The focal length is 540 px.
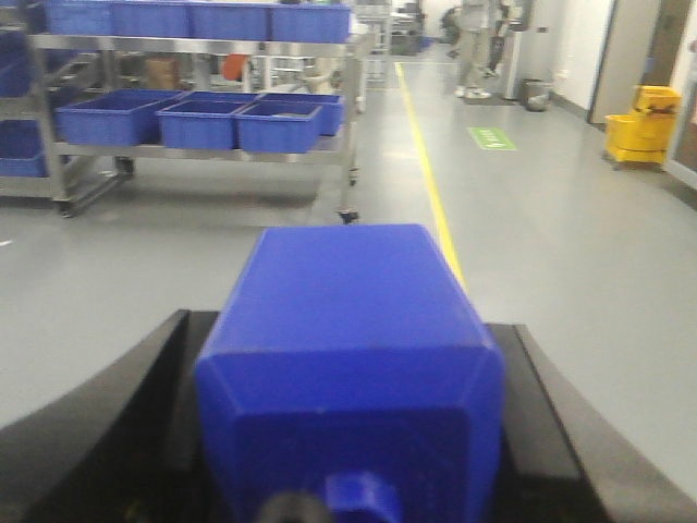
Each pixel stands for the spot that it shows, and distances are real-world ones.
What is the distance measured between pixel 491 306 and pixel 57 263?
71.84 inches

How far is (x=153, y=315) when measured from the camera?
195.3 cm

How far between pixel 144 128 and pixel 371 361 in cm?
280.0

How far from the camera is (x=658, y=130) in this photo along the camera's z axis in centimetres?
351.9

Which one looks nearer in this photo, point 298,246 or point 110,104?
point 298,246

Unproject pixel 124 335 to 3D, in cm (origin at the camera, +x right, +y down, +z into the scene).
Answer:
(-70.6, 33.4, 184.1)

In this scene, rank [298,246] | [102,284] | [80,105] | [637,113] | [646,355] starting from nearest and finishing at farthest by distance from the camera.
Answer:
1. [298,246]
2. [646,355]
3. [102,284]
4. [80,105]
5. [637,113]

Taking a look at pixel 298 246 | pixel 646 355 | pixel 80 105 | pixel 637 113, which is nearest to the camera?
pixel 298 246

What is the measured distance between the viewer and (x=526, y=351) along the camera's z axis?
10.1 centimetres

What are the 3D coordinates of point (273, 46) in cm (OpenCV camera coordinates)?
(-26.0, -84.5, 239.4)

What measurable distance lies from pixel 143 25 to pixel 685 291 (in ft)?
8.378

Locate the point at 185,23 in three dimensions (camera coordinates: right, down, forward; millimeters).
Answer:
(-650, -947, 2405)

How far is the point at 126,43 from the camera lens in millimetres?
2440

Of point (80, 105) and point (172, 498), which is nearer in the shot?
point (172, 498)

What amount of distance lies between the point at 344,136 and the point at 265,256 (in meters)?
2.436

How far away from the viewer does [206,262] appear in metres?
2.360

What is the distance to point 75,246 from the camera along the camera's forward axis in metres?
2.511

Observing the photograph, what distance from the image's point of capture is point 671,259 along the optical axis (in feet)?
7.960

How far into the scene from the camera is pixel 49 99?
2587mm

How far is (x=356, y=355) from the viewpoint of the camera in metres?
0.075

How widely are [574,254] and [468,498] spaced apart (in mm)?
2630

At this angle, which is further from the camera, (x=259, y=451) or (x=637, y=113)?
(x=637, y=113)

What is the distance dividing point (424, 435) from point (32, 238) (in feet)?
9.600
